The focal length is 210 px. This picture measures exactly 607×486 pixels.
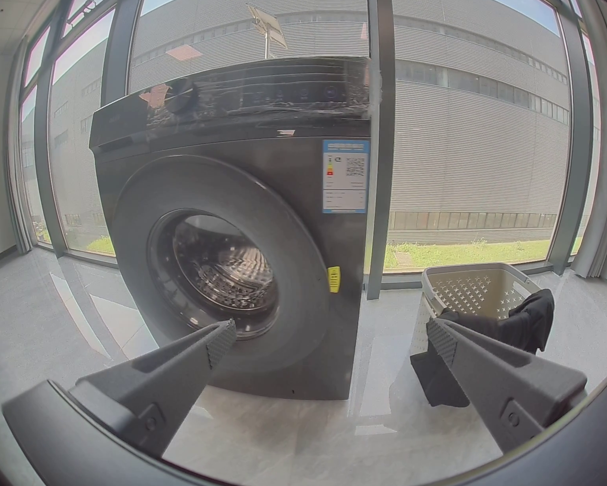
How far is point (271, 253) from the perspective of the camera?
12.92 inches

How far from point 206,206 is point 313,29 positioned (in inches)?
37.80

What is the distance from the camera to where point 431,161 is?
0.821 meters

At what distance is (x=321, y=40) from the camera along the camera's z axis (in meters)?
0.649

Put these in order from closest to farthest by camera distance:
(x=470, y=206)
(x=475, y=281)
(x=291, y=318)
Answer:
(x=291, y=318) → (x=475, y=281) → (x=470, y=206)

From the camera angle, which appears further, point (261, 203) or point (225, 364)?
point (225, 364)

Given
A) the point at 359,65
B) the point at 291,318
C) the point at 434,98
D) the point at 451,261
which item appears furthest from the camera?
the point at 451,261

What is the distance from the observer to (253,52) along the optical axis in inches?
27.77

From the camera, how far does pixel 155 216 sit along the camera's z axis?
0.354 metres

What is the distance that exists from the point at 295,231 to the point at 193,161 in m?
0.191

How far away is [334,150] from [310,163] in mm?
41

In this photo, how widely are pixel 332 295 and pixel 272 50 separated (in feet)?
3.395

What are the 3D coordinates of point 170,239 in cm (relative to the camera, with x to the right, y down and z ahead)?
(-30.9, -0.1, 43.8)

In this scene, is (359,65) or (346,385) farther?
(346,385)

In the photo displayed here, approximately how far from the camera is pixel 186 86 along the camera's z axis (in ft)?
0.805

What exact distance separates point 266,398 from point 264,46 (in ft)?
4.573

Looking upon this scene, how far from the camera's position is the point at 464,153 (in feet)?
2.536

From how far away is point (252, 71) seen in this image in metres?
0.237

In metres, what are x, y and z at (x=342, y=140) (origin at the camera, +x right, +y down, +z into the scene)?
(0.054, -0.143, 0.263)

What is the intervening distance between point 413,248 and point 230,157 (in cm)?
103.1

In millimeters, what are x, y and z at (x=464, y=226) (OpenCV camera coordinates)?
(886, -70, 932)

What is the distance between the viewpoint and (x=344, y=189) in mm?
293

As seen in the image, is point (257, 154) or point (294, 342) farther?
point (294, 342)
